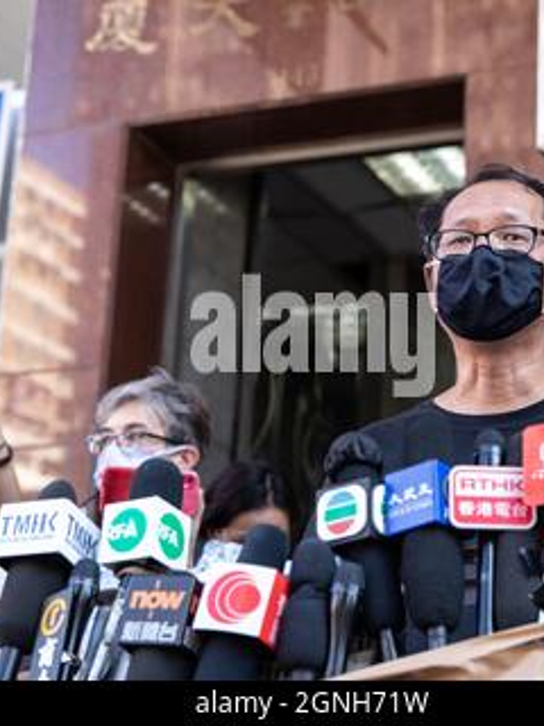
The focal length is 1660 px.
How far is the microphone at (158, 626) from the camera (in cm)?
219.3
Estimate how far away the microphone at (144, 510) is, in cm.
233.4
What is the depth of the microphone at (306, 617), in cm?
218.2
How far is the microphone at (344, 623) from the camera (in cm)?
220.3
